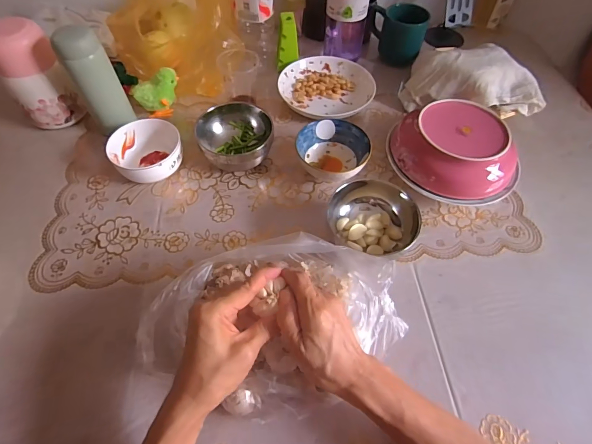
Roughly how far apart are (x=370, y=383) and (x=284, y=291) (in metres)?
0.114

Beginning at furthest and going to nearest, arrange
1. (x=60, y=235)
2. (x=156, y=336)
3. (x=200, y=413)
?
(x=60, y=235) > (x=156, y=336) > (x=200, y=413)

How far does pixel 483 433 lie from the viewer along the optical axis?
360mm

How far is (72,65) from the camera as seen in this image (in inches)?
19.16

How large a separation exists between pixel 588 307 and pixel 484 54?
1.424 ft

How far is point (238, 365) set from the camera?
0.291 meters

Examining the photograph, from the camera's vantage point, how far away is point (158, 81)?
57.3 centimetres

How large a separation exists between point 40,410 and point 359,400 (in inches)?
13.16

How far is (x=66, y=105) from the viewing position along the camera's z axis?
573mm

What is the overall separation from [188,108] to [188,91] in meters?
0.036

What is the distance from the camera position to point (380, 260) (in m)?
0.376

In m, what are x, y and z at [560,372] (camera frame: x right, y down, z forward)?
(0.304, 0.173, 0.396)

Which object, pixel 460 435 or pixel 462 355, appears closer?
pixel 460 435

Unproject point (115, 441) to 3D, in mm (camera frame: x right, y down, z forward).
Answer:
(-183, 223, 349)

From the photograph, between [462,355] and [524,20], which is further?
[524,20]

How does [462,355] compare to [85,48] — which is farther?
[85,48]

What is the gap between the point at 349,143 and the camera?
0.561 metres

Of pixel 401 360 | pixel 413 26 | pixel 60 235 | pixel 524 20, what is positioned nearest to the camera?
pixel 401 360

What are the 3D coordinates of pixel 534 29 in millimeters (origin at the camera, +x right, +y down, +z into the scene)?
(875, -706, 1268)

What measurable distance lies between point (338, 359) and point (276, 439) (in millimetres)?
123

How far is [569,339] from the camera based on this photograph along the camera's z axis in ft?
1.357

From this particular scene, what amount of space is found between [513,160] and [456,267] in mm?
183

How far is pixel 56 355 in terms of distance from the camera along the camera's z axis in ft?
1.291
